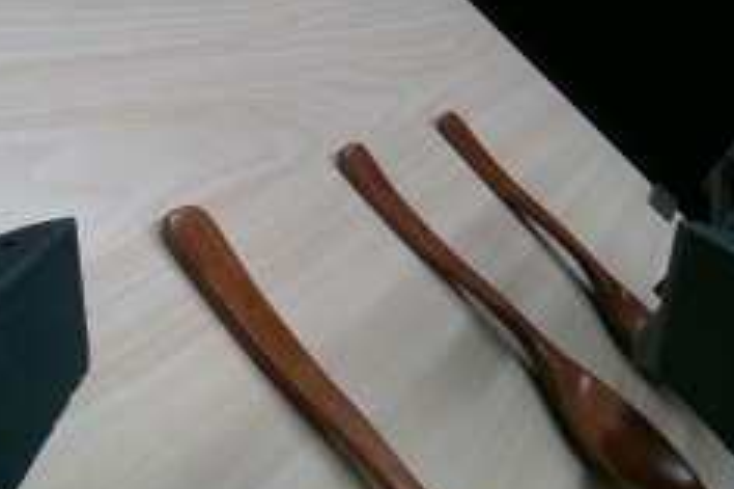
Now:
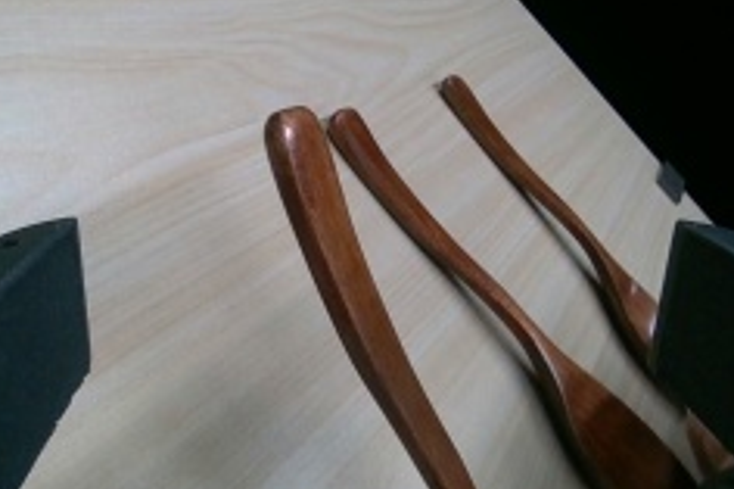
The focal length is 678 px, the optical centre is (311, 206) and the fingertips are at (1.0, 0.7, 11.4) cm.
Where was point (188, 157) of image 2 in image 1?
[221, 187]
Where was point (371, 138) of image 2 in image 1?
[377, 168]
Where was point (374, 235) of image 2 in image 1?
[383, 250]
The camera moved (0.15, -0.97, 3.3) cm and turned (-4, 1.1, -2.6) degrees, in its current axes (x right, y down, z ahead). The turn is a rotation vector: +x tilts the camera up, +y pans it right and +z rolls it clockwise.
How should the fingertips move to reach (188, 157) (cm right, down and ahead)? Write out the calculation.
Match in image 1: (221, 187)
Lens distortion: small
Without the rotation = (221, 187) rotated by (4, -1.1, 2.6) degrees = (209, 135)
Disparity in y = 135 − 157 = -22 px
Pixels from centre = 135 − 206 = -71 px
Depth = (focal length × move down − pixels from centre × move ahead) / disparity = (678 × (-0.97) − (-71) × 3.3) / (-22) = (-657.66 − (-234.3)) / (-22) = -423.36 / (-22) = 19.2 cm
Right of the camera = (x − centre x) × depth / focal length = (188 − 311) × 19.2 / 678 = -3.5 cm
Down from the camera = (y − centre y) × depth / focal length = (157 − 206) × 19.2 / 678 = -1.4 cm
From the fingertips = (right, down, depth) − fingertips = (-3.5, -1.4, 19.2) − (1.0, 0.7, 11.4) = (-4.5, -2.1, 7.8) cm
Would closing now pinch that exact spot? no
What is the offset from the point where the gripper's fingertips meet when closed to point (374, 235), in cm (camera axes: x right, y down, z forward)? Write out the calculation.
Match in image 1: (383, 250)
Lens distortion: small
Without the rotation = (383, 250) rotated by (4, -1.1, 2.6) degrees = (369, 205)
Disparity in y = 205 − 235 = -30 px
Pixels from centre = 205 − 206 = -1 px
Depth = (focal length × move down − pixels from centre × move ahead) / disparity = (678 × (-0.97) − (-1) × 3.3) / (-30) = (-657.66 − (-3.3)) / (-30) = -654.36 / (-30) = 21.8 cm
Right of the camera = (x − centre x) × depth / focal length = (374 − 311) × 21.8 / 678 = 2.0 cm
Down from the camera = (y − centre y) × depth / focal length = (235 − 206) × 21.8 / 678 = 0.9 cm
From the fingertips = (right, down, depth) − fingertips = (2.0, 0.9, 21.8) − (1.0, 0.7, 11.4) = (1.0, 0.2, 10.4) cm
Would closing now pinch that exact spot? no
